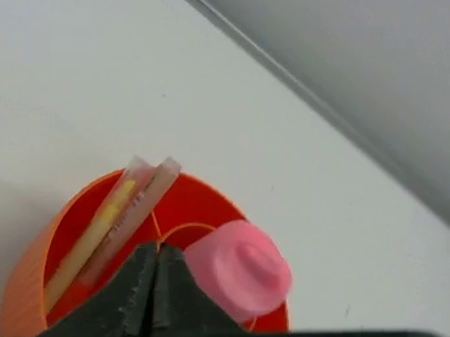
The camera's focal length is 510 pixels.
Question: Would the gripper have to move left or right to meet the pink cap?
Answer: right

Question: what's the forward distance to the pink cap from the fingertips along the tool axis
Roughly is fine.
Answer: 3cm

